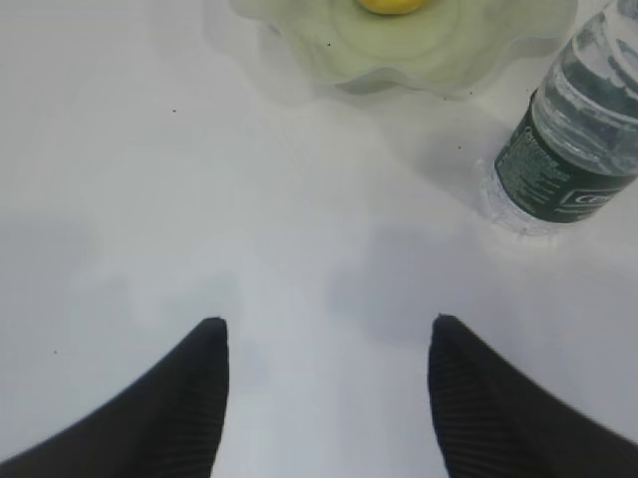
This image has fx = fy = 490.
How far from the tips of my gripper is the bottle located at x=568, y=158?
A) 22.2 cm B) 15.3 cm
B)
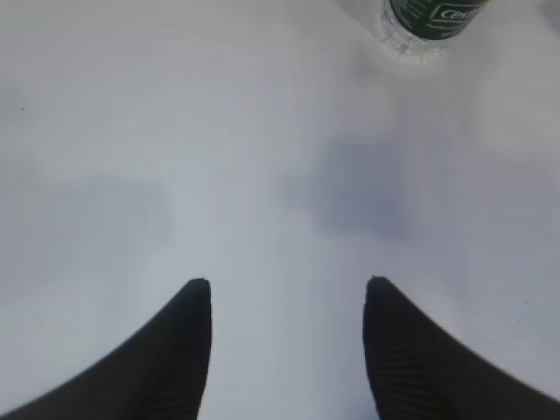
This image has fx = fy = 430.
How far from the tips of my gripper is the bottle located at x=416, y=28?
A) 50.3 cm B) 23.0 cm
B)
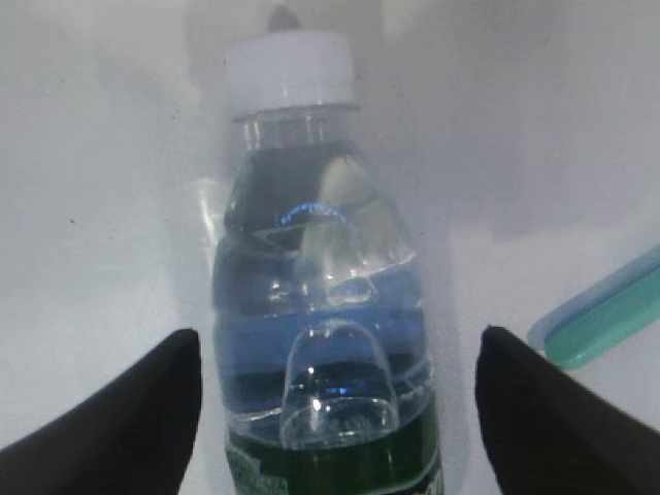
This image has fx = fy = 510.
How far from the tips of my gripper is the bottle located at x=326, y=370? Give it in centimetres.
0.4 cm
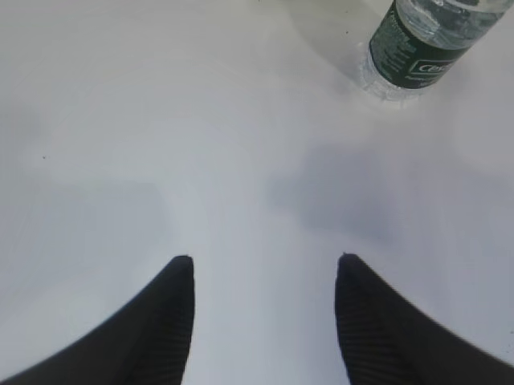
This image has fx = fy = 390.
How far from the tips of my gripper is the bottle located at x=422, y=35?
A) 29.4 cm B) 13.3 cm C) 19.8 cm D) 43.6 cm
C)
